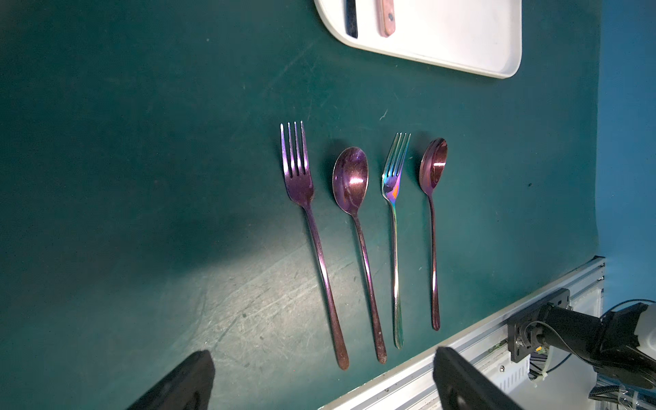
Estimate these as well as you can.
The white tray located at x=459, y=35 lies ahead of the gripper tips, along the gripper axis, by 26 cm.
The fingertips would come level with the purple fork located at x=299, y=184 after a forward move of 12 cm.
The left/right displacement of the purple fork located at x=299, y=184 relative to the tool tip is 2 cm left.
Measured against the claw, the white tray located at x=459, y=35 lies right.
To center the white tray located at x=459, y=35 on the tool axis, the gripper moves 16 cm right and 14 cm up.
